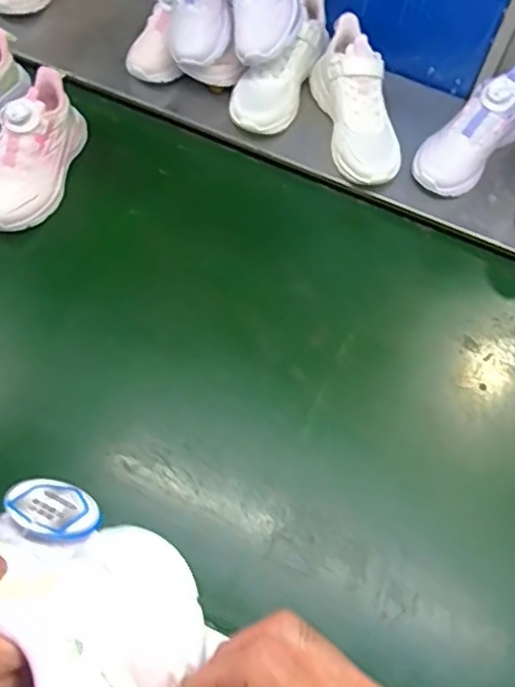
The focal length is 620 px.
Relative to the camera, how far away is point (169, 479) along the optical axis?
2.303ft

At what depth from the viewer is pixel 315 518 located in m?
0.686

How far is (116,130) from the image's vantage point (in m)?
0.916

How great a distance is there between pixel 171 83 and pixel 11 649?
870 mm

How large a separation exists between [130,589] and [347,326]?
53.6 centimetres

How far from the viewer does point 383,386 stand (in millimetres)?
758

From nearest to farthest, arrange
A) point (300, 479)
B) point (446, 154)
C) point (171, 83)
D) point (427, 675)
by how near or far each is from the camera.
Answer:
1. point (427, 675)
2. point (300, 479)
3. point (446, 154)
4. point (171, 83)

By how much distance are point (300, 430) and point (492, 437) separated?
234 mm

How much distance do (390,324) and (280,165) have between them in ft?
0.942

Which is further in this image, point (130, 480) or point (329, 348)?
point (329, 348)

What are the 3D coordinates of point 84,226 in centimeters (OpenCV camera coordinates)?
(-23.3, -15.9, 84.7)

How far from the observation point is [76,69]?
0.908 metres

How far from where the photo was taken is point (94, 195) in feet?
2.844

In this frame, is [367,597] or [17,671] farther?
[367,597]

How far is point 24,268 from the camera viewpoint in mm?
813

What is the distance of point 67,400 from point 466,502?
0.484m

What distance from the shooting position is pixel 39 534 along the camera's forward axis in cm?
32.6

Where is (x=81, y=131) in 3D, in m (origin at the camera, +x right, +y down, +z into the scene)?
(-0.247, -0.299, 0.882)

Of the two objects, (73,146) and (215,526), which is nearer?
(215,526)

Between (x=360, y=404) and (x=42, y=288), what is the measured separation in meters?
0.423

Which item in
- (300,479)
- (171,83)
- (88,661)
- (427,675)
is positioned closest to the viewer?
(88,661)

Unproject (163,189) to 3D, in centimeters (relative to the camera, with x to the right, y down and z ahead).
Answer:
(-13.1, -21.5, 86.9)

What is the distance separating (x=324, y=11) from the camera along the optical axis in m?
0.892
